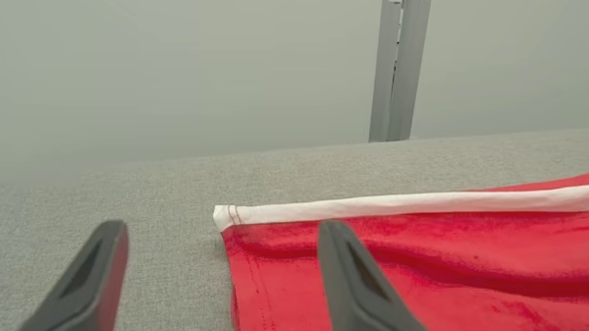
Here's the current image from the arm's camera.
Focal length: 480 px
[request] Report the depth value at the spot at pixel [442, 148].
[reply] 51.4 cm.
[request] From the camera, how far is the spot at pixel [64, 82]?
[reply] 69.7 cm.
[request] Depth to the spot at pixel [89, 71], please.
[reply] 70.1 cm.
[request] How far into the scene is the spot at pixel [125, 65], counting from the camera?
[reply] 71.1 cm.
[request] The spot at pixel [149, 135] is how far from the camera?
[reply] 76.3 cm.
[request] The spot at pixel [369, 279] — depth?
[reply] 9.7 cm.
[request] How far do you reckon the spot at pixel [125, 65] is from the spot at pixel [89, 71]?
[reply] 5.5 cm.
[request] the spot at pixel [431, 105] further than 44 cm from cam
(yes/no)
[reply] Yes.
